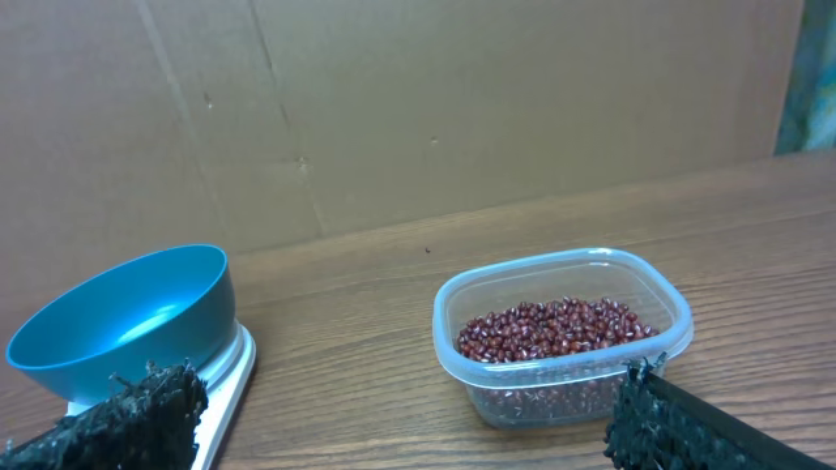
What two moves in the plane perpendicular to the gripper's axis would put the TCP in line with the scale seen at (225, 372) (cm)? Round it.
left by 16 cm and down by 19 cm

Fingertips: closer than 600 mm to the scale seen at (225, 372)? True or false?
true

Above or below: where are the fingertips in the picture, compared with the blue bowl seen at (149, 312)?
below

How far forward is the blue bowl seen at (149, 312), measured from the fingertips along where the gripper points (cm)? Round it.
28 cm

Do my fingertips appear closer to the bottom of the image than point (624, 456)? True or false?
false

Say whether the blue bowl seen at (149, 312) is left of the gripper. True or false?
true

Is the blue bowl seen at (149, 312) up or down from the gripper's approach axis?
down

